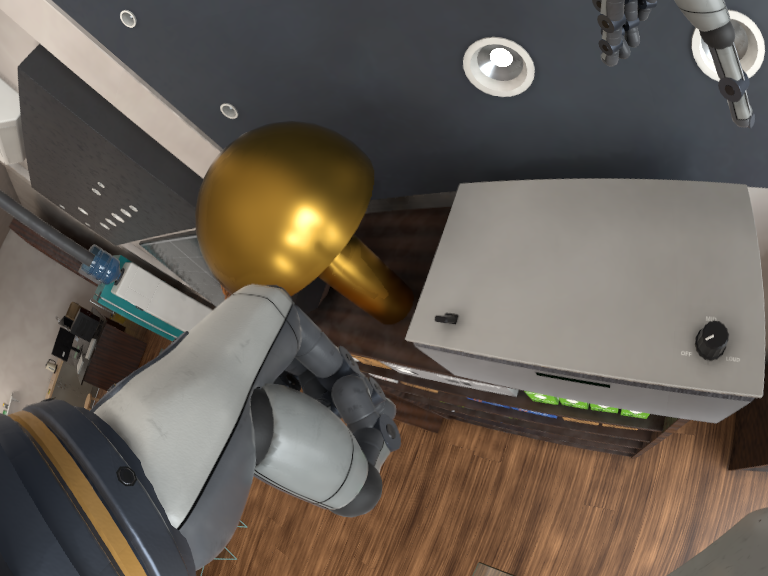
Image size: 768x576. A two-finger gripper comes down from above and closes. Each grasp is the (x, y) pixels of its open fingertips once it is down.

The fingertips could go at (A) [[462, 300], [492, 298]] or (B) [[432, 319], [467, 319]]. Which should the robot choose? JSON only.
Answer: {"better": "B", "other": "misses"}

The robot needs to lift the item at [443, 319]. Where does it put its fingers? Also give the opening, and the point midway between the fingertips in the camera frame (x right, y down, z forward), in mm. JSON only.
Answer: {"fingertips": [[427, 321], [472, 319]], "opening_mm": 62, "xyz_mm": [81, 40, 454]}

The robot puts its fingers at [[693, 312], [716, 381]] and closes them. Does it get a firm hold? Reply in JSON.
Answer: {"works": true}

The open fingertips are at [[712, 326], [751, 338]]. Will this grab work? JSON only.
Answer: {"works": false, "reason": "finger_hits_object"}

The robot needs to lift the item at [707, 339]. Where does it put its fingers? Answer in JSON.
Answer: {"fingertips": [[691, 328], [729, 358]]}

